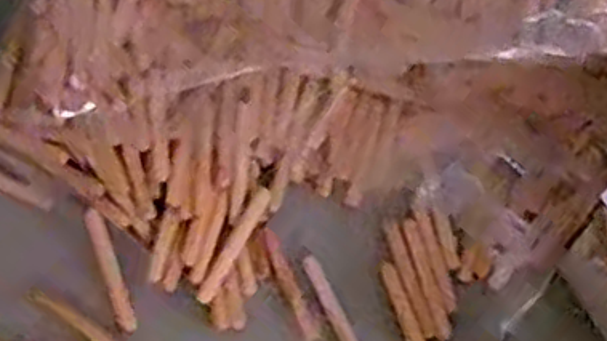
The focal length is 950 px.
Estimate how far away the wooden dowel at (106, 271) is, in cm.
35.9
